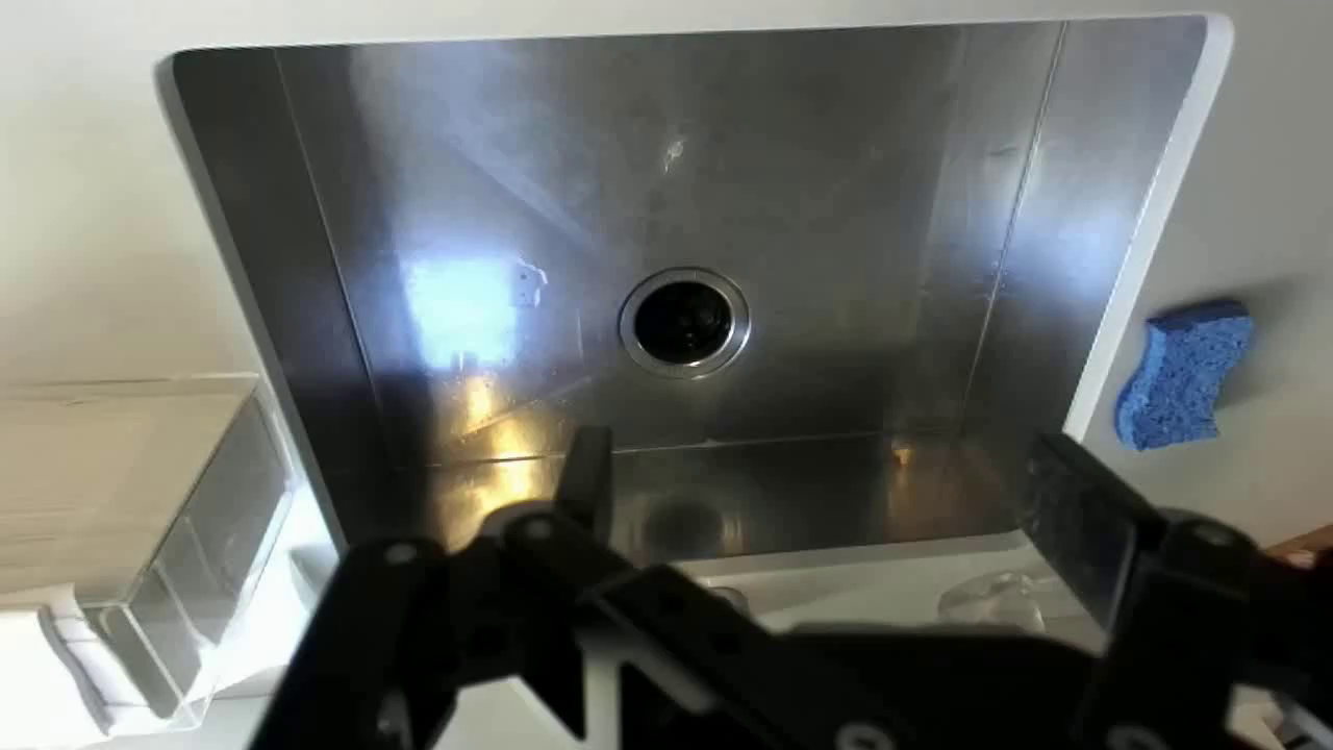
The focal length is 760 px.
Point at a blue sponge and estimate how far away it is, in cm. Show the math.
Pixel: (1196, 334)
Opposite edges: (1157, 447), (1206, 303)
Apparent size = √((1206 - 1157)² + (447 - 303)²) = 152 px
Actual size ≈ 11.0 cm
Depth = focal length · actual size / apparent size = 760 · 11.0 / 152 = 55.0 cm
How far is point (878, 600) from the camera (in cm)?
66.7
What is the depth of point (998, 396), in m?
0.730
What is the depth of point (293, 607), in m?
0.601
